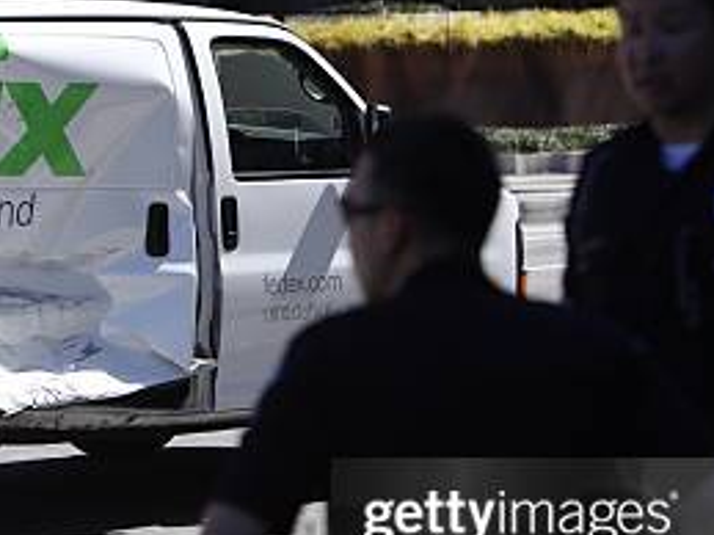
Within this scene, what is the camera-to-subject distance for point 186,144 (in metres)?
13.0

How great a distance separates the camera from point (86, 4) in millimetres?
13016

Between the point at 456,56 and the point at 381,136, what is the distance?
30939 millimetres

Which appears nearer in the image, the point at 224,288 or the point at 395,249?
the point at 395,249

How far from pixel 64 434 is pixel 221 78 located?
160 centimetres

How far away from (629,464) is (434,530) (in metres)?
0.29

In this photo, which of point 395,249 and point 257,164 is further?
point 257,164

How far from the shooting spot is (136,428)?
43.5 ft

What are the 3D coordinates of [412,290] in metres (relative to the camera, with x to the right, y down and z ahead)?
(0.07, 0.03, 4.37)

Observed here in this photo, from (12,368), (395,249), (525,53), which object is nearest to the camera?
(395,249)

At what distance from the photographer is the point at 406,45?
34812 millimetres

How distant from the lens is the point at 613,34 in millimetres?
36544

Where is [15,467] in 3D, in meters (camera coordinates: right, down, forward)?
(-1.60, 0.93, 15.05)

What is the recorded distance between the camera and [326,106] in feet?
44.8

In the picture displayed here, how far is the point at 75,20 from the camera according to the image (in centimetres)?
1286

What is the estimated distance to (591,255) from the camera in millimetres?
5250

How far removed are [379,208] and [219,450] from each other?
1088cm

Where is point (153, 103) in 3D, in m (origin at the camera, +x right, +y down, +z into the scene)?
(-0.81, -0.66, 12.93)

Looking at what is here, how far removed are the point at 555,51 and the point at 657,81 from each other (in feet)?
101

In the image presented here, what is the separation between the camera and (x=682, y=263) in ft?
16.8

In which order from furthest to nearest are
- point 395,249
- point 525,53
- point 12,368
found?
point 525,53
point 12,368
point 395,249

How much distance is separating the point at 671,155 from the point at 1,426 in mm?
7663

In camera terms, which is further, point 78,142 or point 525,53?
point 525,53
